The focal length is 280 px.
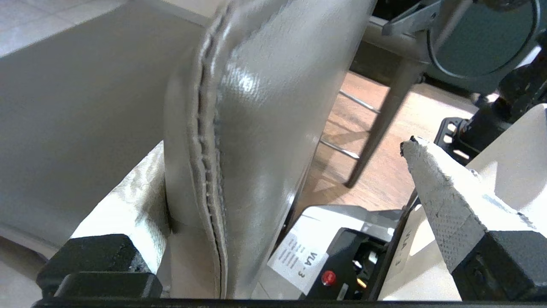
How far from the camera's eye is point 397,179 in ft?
3.51

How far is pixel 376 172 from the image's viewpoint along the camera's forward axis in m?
1.07
